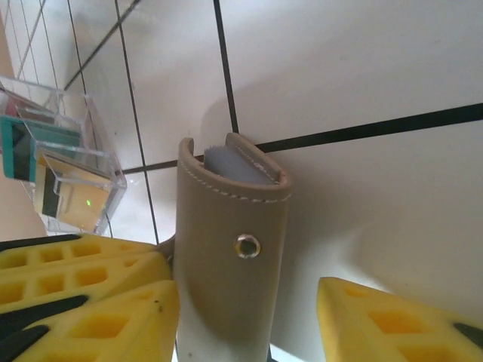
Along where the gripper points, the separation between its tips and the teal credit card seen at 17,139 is sixteen centimetres.
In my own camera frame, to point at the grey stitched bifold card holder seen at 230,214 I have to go up.
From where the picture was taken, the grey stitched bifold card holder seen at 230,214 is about eight centimetres away.
